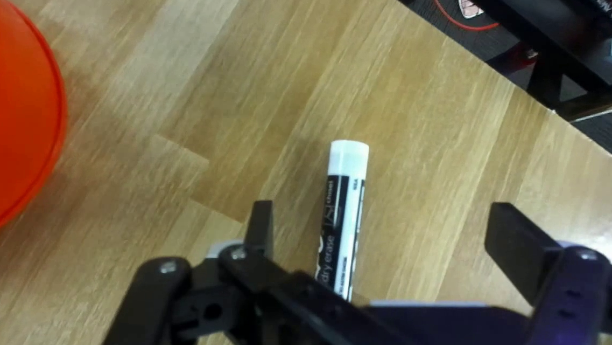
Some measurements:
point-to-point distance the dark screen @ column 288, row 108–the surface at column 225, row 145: Not in the image.
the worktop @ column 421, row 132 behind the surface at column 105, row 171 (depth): 5 cm.
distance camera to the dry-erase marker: 18 cm.
